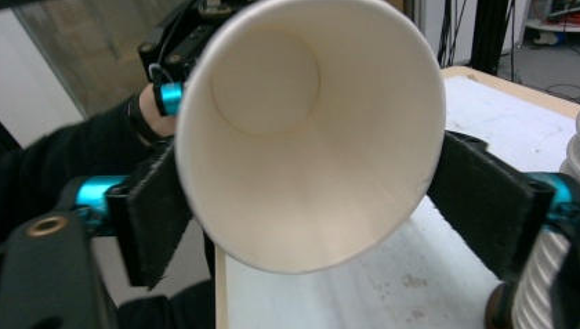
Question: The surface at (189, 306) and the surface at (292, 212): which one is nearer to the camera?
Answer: the surface at (292, 212)

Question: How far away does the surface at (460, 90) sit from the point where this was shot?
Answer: about 575 millimetres

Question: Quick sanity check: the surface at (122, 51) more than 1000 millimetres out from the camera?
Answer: yes

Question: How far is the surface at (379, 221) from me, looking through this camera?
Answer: about 102 millimetres

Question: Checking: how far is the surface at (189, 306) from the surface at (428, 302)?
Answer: about 302 millimetres

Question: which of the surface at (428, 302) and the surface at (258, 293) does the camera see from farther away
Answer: the surface at (258, 293)

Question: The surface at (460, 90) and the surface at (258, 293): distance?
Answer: about 529 millimetres

